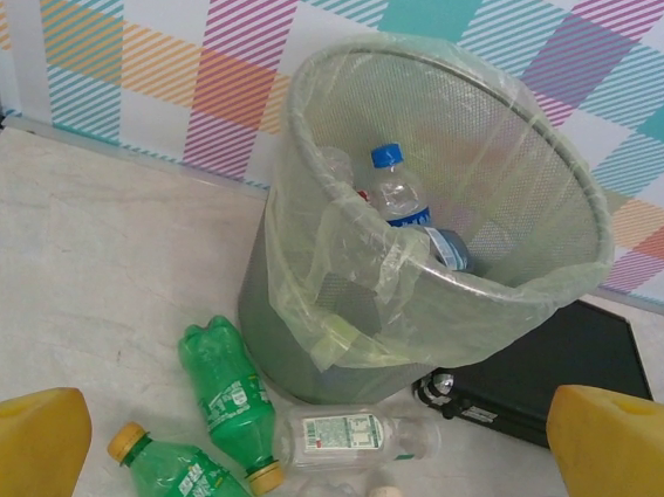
The depth of the point at x=114, y=73 is 53.5cm.
Judging by eye, the point at x=34, y=323 is 42.9cm from the camera.
The point at x=329, y=178 appears at a camera distance of 26.7cm.
As the crow flies, the point at x=2, y=200 to the point at x=50, y=90 is 15.9cm.
The distance from the camera to the point at x=2, y=200 is 49.1cm.
Along the camera's viewing axis, the point at x=50, y=90 is 55.5cm out.
